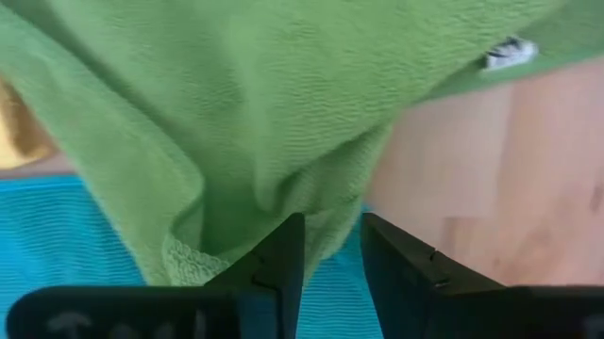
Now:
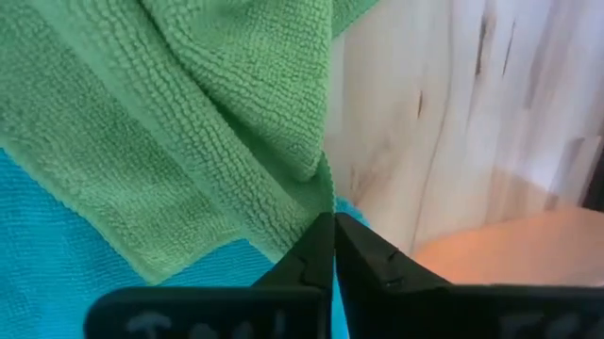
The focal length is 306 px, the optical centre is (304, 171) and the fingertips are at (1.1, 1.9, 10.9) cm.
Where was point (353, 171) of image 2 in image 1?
[497, 260]
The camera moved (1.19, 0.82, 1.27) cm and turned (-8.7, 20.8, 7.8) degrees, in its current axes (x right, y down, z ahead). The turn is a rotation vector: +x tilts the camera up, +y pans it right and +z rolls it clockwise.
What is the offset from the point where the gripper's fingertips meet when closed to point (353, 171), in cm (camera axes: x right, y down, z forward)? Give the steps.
Same point in image 1: (497, 260)
Lens distortion: small, but the parallax is too slight for a reliable depth
Depth ~ 15.1 cm
Right of the camera = (x - centre x) * depth / focal length = (353 - 304) * 15.1 / 306 = 2.4 cm
Down from the camera = (y - centre y) * depth / focal length = (171 - 171) * 15.1 / 306 = 0.0 cm
From the fingertips = (right, down, depth) - fingertips = (2.4, 0.0, 15.1) - (1.1, 1.9, 10.9) = (1.3, -1.9, 4.2) cm
Between the fingers? no
